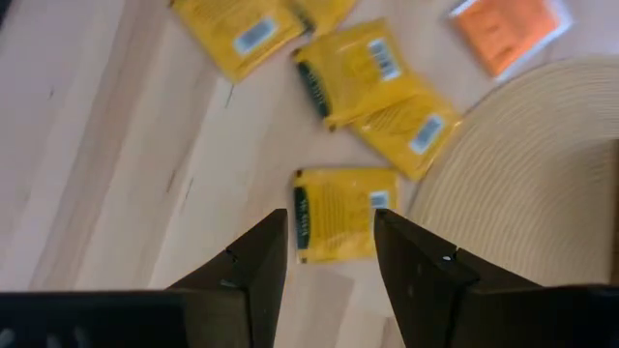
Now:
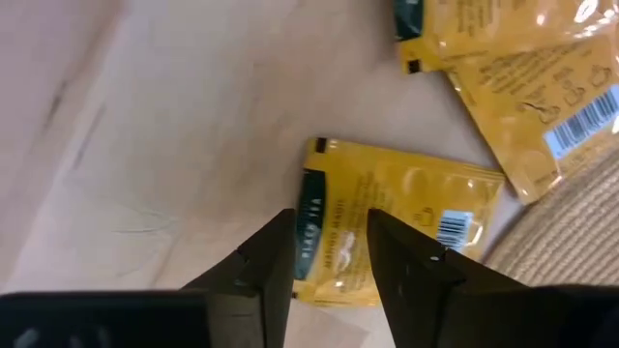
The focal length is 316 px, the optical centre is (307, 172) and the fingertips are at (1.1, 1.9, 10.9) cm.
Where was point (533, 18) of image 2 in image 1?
[381, 94]
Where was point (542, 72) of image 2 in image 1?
[395, 116]
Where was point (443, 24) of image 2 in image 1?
[340, 106]
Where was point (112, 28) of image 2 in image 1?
[195, 142]
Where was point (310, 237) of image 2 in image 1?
[305, 222]
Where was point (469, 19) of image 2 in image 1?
[351, 102]
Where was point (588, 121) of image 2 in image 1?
[428, 133]
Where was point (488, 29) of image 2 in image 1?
[361, 103]
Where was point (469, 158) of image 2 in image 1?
[376, 164]
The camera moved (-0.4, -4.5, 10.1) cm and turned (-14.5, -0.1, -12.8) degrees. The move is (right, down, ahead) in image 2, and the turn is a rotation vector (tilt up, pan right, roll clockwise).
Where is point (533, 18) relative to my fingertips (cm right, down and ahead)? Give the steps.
In image 1: (381, 94)
Lens distortion: small
With the camera's turn undone = (381, 94) rotated by (14.5, 0.1, 12.8) degrees = (415, 23)
Shift in x = 415 - 533 = -118 px
Pixels from centre = 415 - 307 = 108 px
Depth = (focal length * move right - pixels from centre * move ahead) / shift = (316 * (-0.4) - 108 * 10.1) / (-118) = (-126.4 - 1090.8) / (-118) = -1217.2 / (-118) = 10.3 cm
Right of the camera ≈ 7.5 cm
Down from the camera ≈ -5.1 cm
Offset = (right, down, depth) - fingertips = (7.5, -5.1, 10.3) - (1.1, 1.9, 10.9) = (6.4, -7.0, -0.6) cm
Between the fingers? no
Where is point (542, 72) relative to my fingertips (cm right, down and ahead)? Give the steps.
In image 1: (395, 116)
Lens distortion: small
With the camera's turn undone = (395, 116) rotated by (14.5, 0.1, 12.8) degrees = (422, 52)
Shift in x = 422 - 542 = -120 px
Pixels from centre = 422 - 307 = 115 px
Depth = (focal length * move right - pixels from centre * move ahead) / shift = (316 * (-0.4) - 115 * 10.1) / (-120) = (-126.4 - 1161.5) / (-120) = -1287.9 / (-120) = 10.7 cm
Right of the camera = (x - centre x) * depth / focal length = (542 - 307) * 10.7 / 316 = 8.0 cm
Down from the camera = (y - centre y) * depth / focal length = (72 - 172) * 10.7 / 316 = -3.4 cm
Offset = (right, down, depth) - fingertips = (8.0, -3.4, 10.7) - (1.1, 1.9, 10.9) = (6.9, -5.3, -0.2) cm
Between the fingers? no
